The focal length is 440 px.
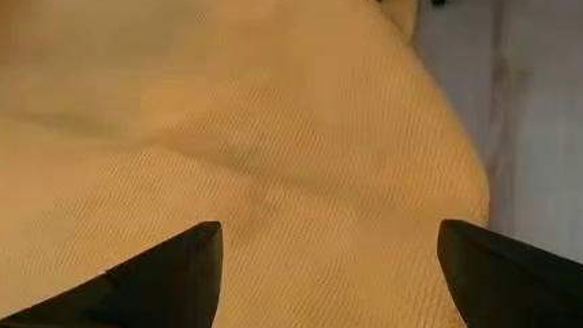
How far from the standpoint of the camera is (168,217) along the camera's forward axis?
0.179 m

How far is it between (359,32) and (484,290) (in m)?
0.130

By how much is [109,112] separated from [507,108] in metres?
0.173

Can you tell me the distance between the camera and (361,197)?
16.9cm

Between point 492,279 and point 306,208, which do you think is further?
point 306,208

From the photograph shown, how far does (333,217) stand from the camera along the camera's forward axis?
0.168 m

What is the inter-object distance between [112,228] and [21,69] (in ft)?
0.357

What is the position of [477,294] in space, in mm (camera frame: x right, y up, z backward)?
(37, -26, -90)

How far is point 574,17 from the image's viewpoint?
18.9cm

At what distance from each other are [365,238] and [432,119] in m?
0.052

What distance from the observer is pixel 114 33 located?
0.716 feet

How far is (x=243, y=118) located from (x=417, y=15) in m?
0.091

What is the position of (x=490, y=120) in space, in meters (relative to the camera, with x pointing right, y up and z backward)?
(0.079, 0.017, -0.178)

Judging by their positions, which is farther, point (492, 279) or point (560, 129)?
point (560, 129)

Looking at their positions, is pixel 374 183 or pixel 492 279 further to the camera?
pixel 374 183

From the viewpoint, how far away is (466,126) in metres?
0.178

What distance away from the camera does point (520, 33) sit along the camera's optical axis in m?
0.191

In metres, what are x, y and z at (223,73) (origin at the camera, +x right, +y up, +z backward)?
(-0.031, 0.041, -0.201)

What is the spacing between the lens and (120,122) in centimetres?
20.1

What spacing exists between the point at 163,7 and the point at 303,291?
0.153m

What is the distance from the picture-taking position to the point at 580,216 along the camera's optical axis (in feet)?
0.524
